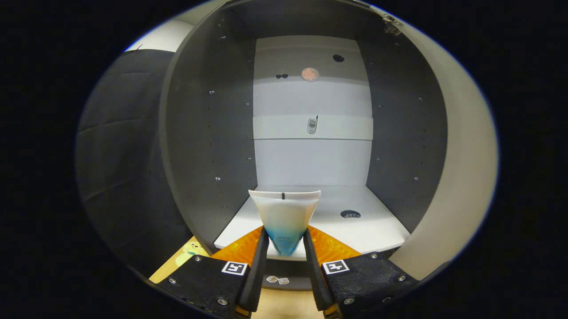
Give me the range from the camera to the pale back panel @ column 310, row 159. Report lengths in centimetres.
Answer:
39.7 centimetres.
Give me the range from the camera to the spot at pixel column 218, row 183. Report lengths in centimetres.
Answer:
23.5 centimetres.
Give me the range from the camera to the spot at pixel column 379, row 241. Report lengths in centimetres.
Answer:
16.1 centimetres.
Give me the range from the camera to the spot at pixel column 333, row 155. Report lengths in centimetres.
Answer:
38.7 centimetres.
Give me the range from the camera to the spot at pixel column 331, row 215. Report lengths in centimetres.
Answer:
26.6 centimetres.
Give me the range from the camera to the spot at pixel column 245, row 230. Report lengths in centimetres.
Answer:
23.1 centimetres.
